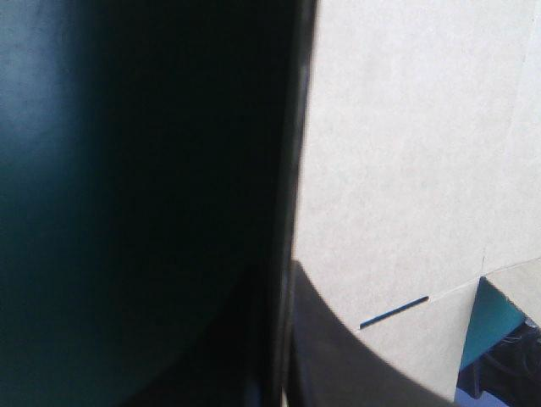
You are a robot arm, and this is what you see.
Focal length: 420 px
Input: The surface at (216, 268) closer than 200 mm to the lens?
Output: Yes.
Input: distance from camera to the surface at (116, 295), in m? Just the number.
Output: 0.123
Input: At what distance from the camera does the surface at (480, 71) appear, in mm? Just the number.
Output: 224
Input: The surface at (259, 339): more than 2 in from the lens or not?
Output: Yes.
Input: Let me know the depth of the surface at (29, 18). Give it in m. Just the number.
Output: 0.092
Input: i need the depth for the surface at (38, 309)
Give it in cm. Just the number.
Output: 11.1
